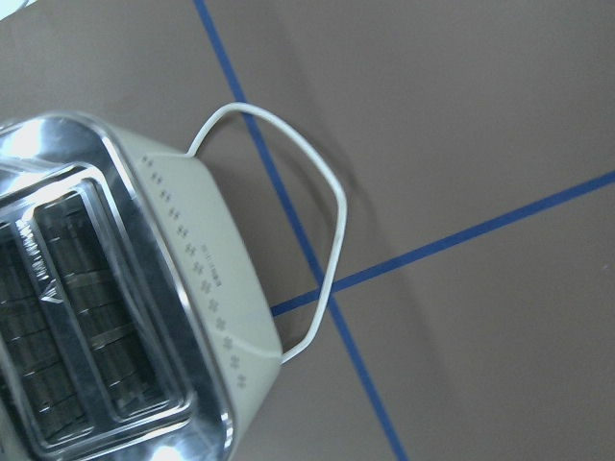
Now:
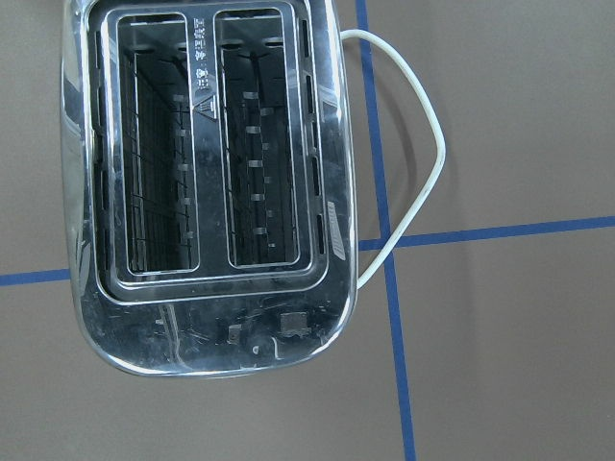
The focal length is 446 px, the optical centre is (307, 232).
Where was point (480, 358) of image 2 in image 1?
[448, 374]
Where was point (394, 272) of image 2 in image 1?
[341, 316]
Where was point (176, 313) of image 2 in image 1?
out of view
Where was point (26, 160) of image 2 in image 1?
hidden
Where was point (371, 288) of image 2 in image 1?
[323, 337]
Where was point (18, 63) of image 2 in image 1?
out of view
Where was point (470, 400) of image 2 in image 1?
[450, 417]
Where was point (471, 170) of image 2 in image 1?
[383, 196]
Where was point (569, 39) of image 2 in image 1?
[443, 27]
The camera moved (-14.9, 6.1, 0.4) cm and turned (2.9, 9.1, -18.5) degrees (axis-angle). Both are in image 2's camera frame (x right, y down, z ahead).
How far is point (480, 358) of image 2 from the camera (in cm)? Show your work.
Match in image 1: (448, 374)
Lens distortion: small
Corrected for the turn = (448, 374) rotated by (-2.9, -9.1, 18.5) degrees = (322, 421)
Disparity in x = 322 - 480 = -158 px
Pixels from centre = 322 - 307 = 15 px
Depth = (focal length * move right - pixels from centre * move ahead) / disparity = (446 * (-14.9) - 15 * 0.4) / (-158) = (-6645.4 - 6) / (-158) = -6651.4 / (-158) = 42.1 cm
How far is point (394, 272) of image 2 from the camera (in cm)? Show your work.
Match in image 1: (341, 316)
Lens distortion: small
Corrected for the turn = (341, 316) rotated by (-2.9, -9.1, 18.5) degrees = (239, 335)
Disparity in x = 239 - 394 = -155 px
Pixels from centre = 239 - 307 = -68 px
Depth = (focal length * move right - pixels from centre * move ahead) / disparity = (446 * (-14.9) - (-68) * 0.4) / (-155) = (-6645.4 - (-27.2)) / (-155) = -6618.2 / (-155) = 42.7 cm
